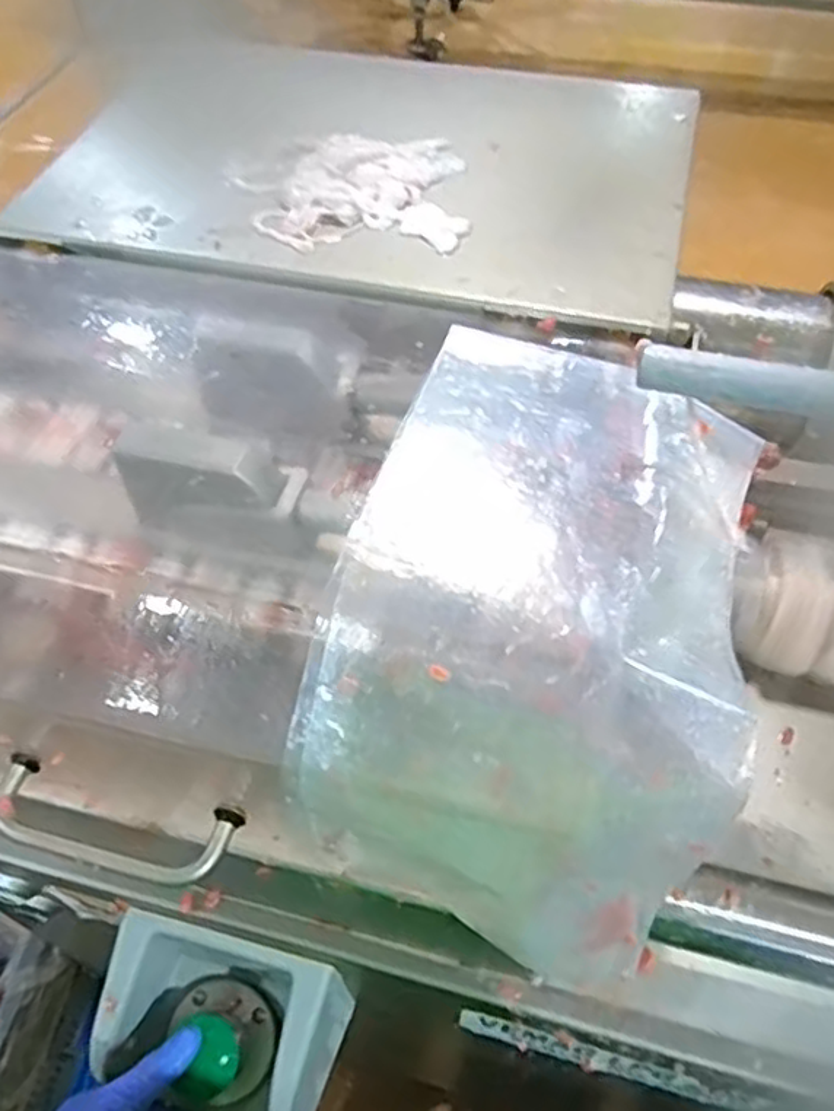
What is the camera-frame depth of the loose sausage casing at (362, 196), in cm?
61.3
